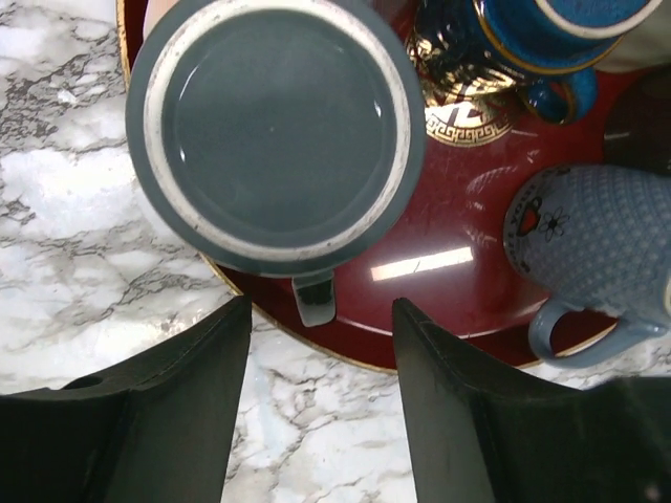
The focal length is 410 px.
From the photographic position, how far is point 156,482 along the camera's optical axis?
0.248ft

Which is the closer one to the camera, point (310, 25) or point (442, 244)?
point (310, 25)

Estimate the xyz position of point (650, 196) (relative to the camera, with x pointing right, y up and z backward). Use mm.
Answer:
(116, 22, -150)

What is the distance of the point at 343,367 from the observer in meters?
0.23

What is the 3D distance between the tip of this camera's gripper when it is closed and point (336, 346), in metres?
0.06

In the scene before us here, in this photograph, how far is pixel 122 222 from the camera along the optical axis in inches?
7.75

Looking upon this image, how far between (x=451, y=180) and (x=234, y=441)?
188mm

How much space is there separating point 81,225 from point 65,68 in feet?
0.23

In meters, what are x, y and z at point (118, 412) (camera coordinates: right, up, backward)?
(-0.033, -0.024, -0.061)

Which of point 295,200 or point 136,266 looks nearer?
point 295,200

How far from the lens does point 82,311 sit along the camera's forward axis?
0.673 feet

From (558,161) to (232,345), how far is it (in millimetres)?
188

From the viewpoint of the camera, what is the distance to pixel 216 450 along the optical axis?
0.11 meters

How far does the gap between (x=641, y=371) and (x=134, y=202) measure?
0.31 metres

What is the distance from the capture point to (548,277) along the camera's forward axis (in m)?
0.19

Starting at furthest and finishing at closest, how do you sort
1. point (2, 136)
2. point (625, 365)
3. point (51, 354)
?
point (625, 365)
point (51, 354)
point (2, 136)

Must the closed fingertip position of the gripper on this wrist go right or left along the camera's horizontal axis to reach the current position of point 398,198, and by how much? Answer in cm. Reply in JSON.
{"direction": "right", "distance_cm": 2.4}

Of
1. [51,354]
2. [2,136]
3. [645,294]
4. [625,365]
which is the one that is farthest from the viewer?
[625,365]

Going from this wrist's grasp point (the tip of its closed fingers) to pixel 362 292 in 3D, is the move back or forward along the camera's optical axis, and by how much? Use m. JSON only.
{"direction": "forward", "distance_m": 0.067}

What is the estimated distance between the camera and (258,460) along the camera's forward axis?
240mm

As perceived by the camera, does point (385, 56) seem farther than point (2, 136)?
No

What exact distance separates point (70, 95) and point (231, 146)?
0.403 feet

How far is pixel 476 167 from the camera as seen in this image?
20.8cm

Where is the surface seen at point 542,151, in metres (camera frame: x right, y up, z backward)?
(0.105, 0.054, -0.210)

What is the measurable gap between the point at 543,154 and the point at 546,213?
0.137ft

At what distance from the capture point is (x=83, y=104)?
182 mm

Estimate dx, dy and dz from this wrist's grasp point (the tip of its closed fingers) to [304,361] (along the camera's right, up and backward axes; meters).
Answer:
(-0.012, -0.039, -0.078)
